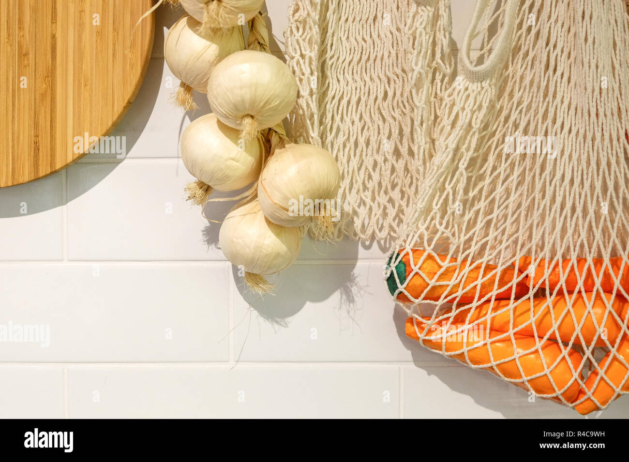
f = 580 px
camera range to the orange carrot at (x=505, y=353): 18.1 inches.
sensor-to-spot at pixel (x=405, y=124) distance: 18.8 inches.
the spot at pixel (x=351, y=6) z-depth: 18.6 inches.
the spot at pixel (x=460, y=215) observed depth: 18.9 inches.
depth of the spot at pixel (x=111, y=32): 18.9 inches.
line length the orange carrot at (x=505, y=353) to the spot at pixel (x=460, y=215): 4.6 inches.
